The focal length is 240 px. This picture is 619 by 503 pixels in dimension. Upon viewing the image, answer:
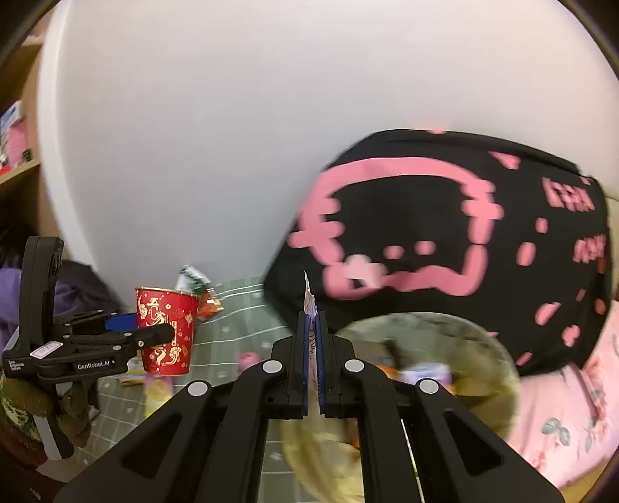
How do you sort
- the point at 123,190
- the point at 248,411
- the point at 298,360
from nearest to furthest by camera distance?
the point at 248,411 < the point at 298,360 < the point at 123,190

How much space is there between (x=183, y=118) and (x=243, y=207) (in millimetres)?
196

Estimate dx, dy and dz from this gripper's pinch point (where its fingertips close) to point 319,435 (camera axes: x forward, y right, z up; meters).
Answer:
(0.043, 0.008, -0.122)

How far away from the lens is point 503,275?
290mm

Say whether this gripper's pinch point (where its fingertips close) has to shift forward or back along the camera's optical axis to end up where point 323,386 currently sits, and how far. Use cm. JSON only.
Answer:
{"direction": "back", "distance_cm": 5.5}

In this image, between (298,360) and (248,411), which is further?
(298,360)

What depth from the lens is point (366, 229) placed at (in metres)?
0.325

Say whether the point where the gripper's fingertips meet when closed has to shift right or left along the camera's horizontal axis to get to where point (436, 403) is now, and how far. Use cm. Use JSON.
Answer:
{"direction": "right", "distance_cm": 3.8}

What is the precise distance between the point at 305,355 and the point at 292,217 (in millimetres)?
342

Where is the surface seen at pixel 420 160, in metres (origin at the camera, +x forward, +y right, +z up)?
(0.303, 0.163, 0.144)

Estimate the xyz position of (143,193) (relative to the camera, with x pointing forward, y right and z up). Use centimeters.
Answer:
(36.9, -32.1, 12.6)

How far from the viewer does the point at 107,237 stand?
0.409 metres

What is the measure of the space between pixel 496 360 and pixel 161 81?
616 mm

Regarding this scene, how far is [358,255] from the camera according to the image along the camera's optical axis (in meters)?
0.332

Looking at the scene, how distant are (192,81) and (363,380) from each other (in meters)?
0.436

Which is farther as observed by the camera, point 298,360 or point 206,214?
point 206,214

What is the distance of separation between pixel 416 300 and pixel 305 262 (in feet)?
0.562

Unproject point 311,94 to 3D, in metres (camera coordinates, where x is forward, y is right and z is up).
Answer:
(0.305, 0.004, 0.252)

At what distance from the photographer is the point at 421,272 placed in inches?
11.82

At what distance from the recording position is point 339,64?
27.7 cm

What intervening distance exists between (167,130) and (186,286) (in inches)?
11.47

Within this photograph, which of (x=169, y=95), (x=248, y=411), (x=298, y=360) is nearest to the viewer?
(x=248, y=411)

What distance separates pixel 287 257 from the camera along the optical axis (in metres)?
0.359

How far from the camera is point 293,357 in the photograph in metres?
0.087

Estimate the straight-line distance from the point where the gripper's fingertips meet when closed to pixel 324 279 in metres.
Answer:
0.212

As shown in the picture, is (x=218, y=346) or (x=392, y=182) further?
(x=218, y=346)

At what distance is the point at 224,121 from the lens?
31.9 centimetres
